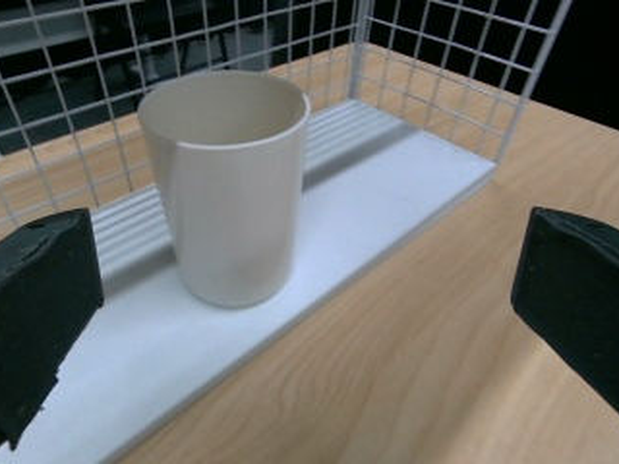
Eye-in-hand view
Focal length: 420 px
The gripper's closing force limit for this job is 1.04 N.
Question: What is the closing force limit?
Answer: The closing force limit is 1.04 N.

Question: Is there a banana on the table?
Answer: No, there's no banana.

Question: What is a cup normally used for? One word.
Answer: Drinking

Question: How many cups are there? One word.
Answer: One

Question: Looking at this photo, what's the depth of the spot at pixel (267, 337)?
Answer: About 21.2 centimetres.

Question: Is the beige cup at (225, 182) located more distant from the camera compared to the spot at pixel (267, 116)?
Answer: No.

